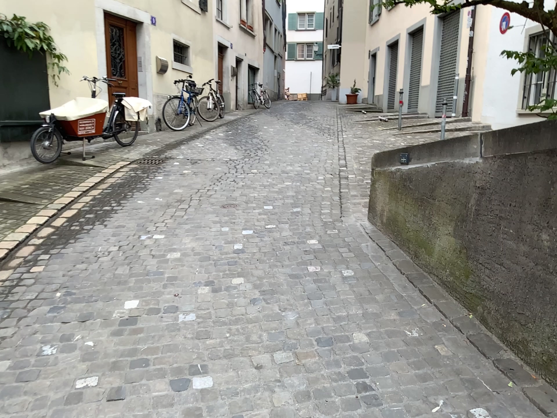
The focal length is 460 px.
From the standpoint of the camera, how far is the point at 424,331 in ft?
8.50

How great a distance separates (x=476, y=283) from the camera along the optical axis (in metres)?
2.67

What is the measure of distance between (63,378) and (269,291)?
1.31m

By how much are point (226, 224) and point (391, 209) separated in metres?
1.50

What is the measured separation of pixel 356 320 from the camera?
2705mm

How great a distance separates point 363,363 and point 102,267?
2.07 m

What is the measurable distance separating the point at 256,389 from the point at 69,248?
7.71 ft

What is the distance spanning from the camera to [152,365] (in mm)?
2326

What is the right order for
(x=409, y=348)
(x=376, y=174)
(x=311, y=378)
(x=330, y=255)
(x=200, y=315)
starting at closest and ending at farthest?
(x=311, y=378) → (x=409, y=348) → (x=200, y=315) → (x=330, y=255) → (x=376, y=174)

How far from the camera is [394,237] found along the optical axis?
12.3 ft

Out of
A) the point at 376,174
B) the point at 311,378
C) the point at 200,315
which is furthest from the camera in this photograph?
the point at 376,174

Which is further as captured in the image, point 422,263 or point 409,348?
point 422,263

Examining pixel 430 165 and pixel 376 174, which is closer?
pixel 430 165

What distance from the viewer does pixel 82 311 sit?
9.29 feet

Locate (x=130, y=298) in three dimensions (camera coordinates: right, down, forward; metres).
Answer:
(-0.92, 0.57, 2.98)

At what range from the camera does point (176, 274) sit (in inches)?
130

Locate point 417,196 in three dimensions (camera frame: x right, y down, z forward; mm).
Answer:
(1047, -96, 3373)

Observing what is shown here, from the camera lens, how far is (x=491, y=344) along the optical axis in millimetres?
2434

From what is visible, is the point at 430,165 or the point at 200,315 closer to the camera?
the point at 200,315

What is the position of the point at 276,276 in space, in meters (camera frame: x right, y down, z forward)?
(0.02, 0.47, 3.25)

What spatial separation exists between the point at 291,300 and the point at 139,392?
111 cm

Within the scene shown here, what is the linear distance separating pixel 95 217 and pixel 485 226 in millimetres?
3479

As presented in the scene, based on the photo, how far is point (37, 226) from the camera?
421 cm
